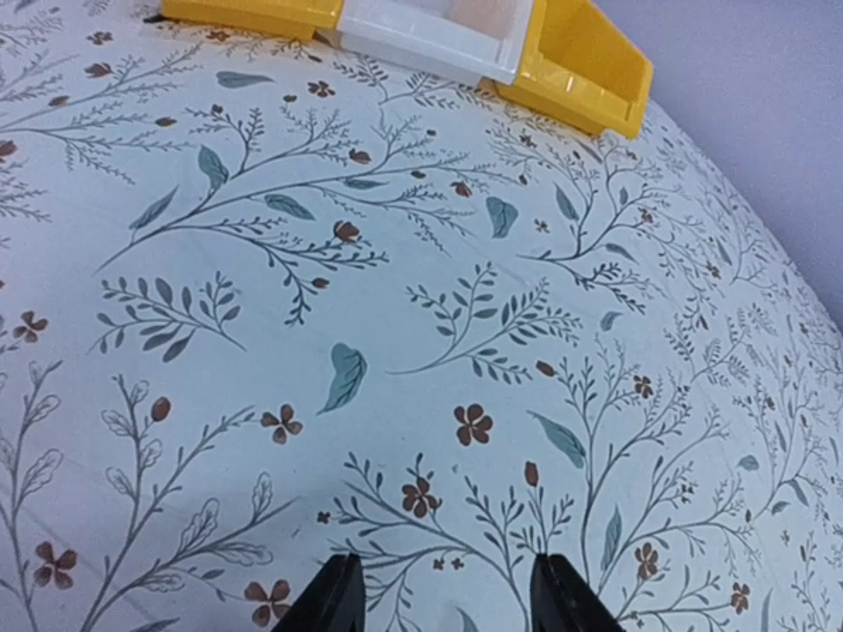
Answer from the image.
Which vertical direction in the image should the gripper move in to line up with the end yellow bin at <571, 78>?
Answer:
up
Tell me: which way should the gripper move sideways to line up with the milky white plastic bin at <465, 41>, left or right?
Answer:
right
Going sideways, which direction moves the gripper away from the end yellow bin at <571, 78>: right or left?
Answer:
left
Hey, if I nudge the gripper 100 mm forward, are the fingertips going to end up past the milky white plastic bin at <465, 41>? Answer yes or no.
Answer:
No
